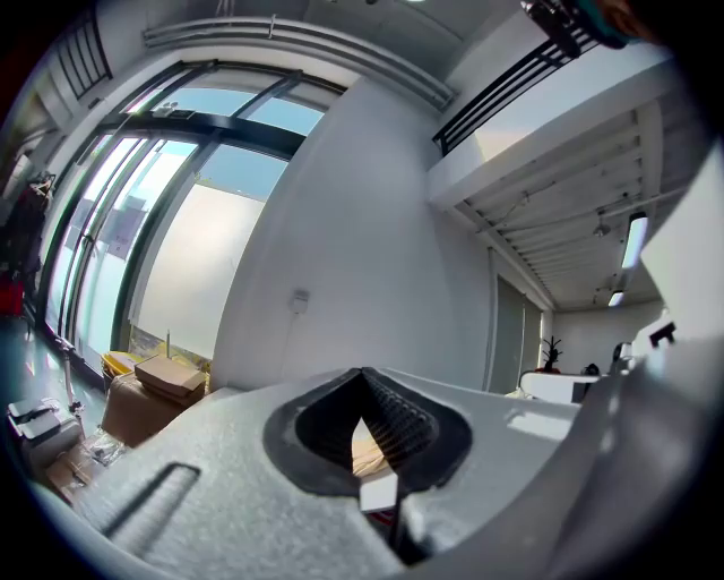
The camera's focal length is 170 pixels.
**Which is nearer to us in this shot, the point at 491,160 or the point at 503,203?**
point at 491,160

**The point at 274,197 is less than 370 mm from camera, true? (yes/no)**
no

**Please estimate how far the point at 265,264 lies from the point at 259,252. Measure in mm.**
76

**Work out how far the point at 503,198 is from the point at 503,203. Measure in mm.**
70

